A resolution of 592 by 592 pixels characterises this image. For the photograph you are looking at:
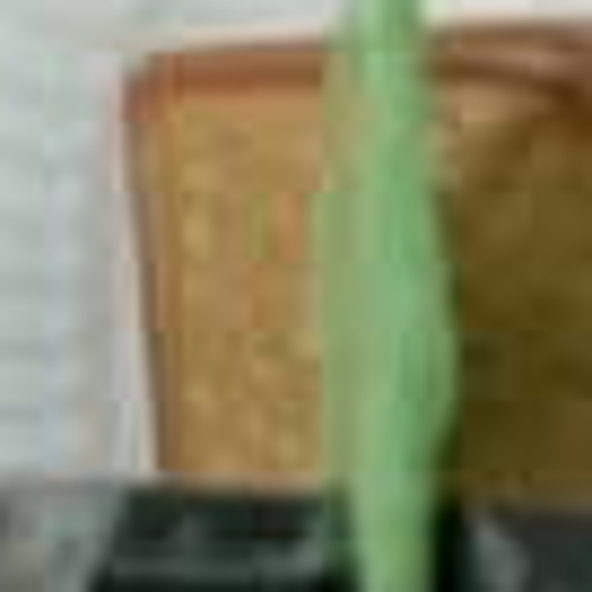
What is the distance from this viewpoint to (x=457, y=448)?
0.117 metres

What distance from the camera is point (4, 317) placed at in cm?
16.3

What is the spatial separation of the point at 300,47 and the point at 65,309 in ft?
0.170

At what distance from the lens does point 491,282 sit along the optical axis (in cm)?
11.5

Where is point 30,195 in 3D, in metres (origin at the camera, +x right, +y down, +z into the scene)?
(-0.031, -0.012, 0.159)

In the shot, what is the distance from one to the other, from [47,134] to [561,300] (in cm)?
7.1

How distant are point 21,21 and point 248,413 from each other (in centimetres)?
5.3

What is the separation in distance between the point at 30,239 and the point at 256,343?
39 millimetres

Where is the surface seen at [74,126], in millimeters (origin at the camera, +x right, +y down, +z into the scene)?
(-26, -19, 156)

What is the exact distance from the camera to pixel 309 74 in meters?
0.125

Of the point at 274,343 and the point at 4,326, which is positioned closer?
the point at 274,343

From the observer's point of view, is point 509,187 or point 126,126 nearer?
point 509,187

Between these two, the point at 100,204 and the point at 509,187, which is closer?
the point at 509,187

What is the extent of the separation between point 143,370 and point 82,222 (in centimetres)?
1.9

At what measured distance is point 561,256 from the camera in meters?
0.111

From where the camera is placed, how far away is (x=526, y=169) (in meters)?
0.112

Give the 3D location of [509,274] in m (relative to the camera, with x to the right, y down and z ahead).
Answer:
(0.018, -0.002, 0.114)

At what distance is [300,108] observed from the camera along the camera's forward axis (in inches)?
4.99

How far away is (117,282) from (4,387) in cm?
2.1

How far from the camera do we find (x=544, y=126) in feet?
0.363

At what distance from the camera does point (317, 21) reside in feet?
0.469
